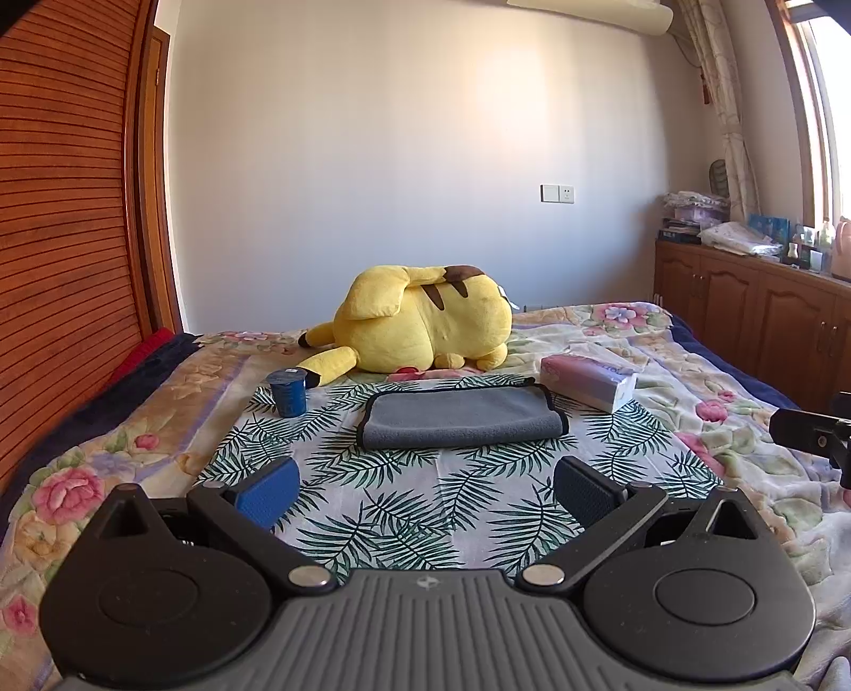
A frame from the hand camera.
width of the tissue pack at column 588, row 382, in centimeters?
Around 7.5 centimeters, I'd say.

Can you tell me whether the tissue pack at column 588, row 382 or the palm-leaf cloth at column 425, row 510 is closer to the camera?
The palm-leaf cloth is closer.

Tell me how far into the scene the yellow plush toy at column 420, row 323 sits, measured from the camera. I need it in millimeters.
Looks like 795 millimeters.

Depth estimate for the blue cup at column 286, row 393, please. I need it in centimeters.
58.4 centimeters from the camera.

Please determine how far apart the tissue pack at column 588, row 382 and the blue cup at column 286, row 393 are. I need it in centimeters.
The distance is about 47.2 centimeters.

